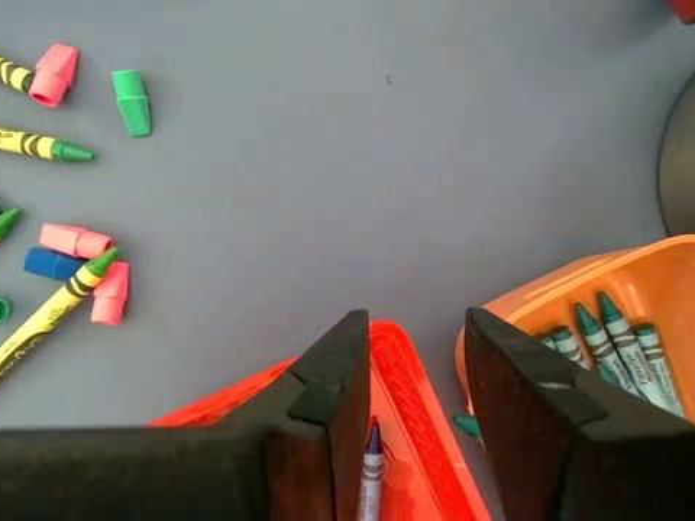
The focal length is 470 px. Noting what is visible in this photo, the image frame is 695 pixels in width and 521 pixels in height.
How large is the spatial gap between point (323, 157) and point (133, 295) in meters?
0.096

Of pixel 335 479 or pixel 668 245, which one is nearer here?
pixel 335 479

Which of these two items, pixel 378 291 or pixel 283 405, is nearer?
pixel 283 405

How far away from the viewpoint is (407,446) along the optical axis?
196 mm

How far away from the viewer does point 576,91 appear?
0.644 feet

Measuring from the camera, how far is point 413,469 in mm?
197

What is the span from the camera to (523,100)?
0.645ft

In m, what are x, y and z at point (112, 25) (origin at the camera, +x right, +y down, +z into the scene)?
(-0.094, -0.094, 0.192)

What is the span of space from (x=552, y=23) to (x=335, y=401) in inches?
7.80

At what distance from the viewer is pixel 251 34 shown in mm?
194

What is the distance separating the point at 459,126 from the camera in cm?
19.6

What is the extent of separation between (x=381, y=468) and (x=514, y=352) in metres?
0.134

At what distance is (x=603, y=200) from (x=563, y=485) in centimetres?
16.8

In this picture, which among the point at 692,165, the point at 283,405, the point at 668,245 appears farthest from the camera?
the point at 692,165

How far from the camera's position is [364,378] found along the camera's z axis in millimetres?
88

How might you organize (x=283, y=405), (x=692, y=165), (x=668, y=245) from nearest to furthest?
(x=283, y=405) → (x=668, y=245) → (x=692, y=165)

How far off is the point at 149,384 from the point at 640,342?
204mm

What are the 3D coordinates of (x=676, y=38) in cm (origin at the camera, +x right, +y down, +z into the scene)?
(14.3, -9.7, 19.7)

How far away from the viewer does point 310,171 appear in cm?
19.6

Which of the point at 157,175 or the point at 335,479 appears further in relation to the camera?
the point at 157,175

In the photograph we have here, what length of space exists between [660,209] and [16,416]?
0.932ft

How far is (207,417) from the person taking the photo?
0.147 meters

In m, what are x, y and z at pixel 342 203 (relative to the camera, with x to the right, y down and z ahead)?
(-0.002, -0.024, 0.196)
